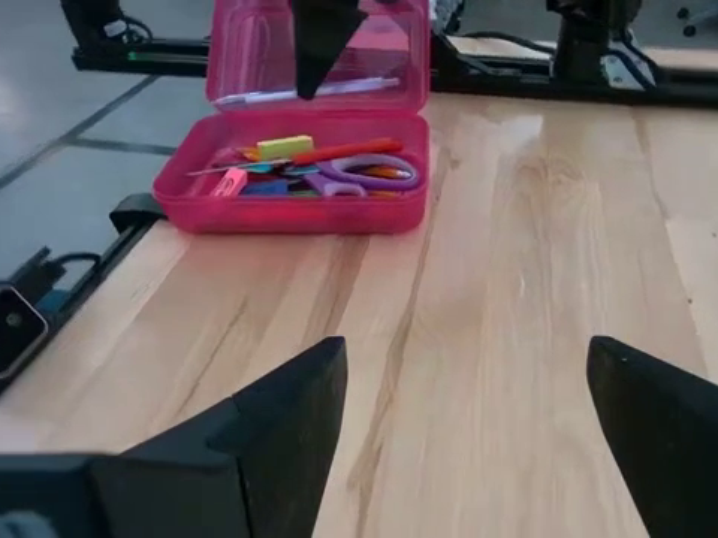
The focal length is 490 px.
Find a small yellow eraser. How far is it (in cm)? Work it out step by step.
Location: (278, 148)
Opposite edges: (257, 152), (313, 143)
Size in pixels = √((313 - 257)² + (152 - 143)²) = 57 px
Actual size ≈ 5.0 cm
Distance from the camera = focal length × actual size / size in pixels = 490 × 5.0 / 57 = 43.0 cm
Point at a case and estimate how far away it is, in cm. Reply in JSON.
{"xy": [385, 57], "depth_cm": 48.8}
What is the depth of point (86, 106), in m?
2.382
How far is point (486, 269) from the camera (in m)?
0.360
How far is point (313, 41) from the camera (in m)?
0.344
